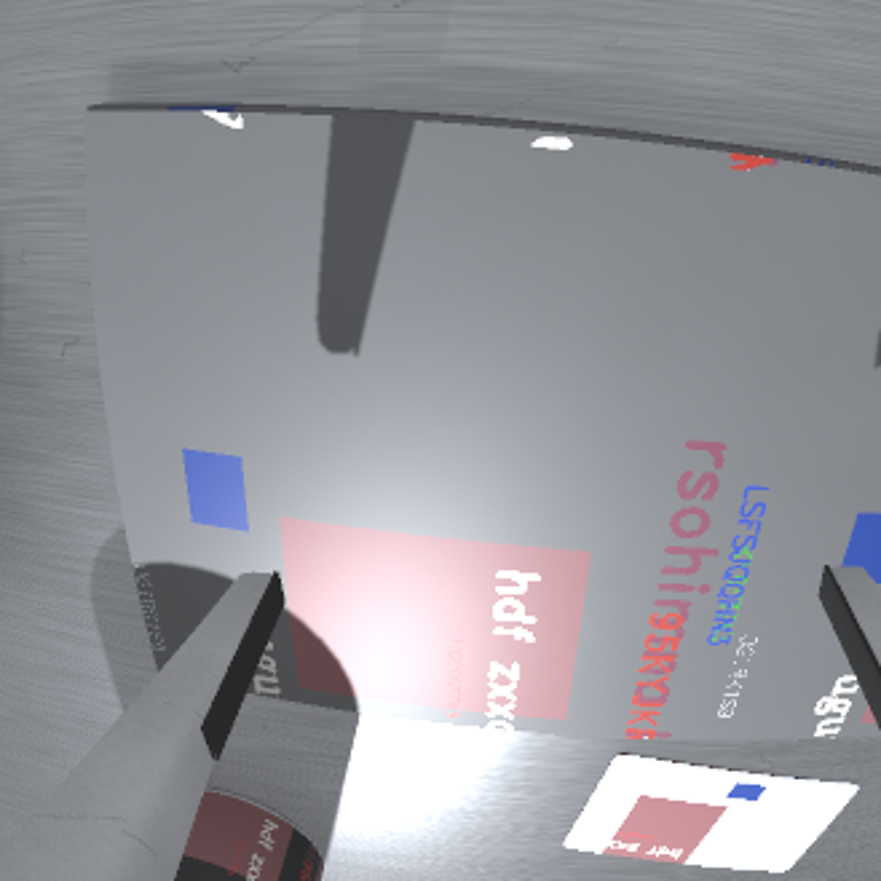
[request] How far is the card at <705, 815> displaced sideways from the gripper fingers? Round it.
[reply] 5 centimeters right
[request] From the wrist camera's point of view, how high or low is the card at <705, 815> relative to the gripper's aim? Round it.
[reply] 13 centimeters down
[request] Which way is the surface at <384, 678> from the fingertips, left or right, and how far? Round it.
[reply] 4 centimeters left
[request] Forward gap along the gripper's pointing direction between gripper tips and the card at <705, 815>? Round it.
[reply] about 4 centimeters
[request] How should the TCP move, along its own three axes, to reach the book at <566, 405>? Round it.
[reply] 0 centimeters right, 2 centimeters up, 3 centimeters forward
[request] what depth is the surface at <384, 678> at
Round it.
[reply] about 19 centimeters
